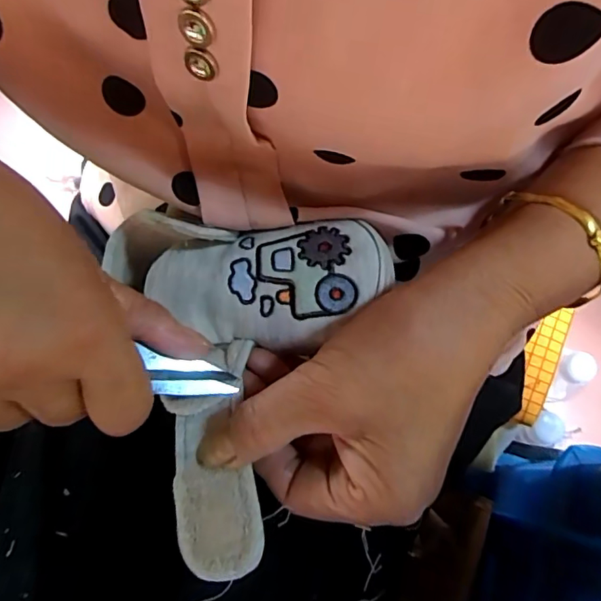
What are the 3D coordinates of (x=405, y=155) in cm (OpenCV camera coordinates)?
(4.0, -5.6, 19.8)

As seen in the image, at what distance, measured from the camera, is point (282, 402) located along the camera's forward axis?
18.2 cm

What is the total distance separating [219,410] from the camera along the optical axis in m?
0.211

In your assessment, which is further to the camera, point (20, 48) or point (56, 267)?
point (20, 48)

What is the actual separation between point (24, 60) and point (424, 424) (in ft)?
0.678

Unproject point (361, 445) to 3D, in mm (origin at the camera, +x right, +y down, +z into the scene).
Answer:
(21, 51, 180)

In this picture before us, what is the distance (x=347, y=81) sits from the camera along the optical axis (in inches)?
6.51

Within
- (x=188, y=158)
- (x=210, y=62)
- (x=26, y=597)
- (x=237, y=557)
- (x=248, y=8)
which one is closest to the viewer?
(x=248, y=8)

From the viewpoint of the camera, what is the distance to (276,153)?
0.221m

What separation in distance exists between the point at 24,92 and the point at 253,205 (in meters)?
0.104

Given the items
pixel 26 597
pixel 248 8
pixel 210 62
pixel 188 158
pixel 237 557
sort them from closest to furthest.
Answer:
pixel 248 8, pixel 210 62, pixel 237 557, pixel 188 158, pixel 26 597

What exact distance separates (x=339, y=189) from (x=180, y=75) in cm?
8.6

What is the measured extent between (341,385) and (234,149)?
0.117 metres

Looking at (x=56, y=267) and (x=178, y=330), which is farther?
(x=178, y=330)

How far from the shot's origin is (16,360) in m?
0.149

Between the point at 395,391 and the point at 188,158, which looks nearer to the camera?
the point at 395,391

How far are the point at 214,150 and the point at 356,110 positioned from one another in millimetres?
77

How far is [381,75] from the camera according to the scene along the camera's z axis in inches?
6.27

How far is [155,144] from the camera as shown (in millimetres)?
225

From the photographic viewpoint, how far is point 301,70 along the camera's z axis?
16.6cm

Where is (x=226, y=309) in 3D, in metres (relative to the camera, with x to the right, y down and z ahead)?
(-0.032, 0.004, 0.221)

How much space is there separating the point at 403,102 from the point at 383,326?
0.075 metres

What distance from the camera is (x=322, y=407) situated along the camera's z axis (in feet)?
0.580
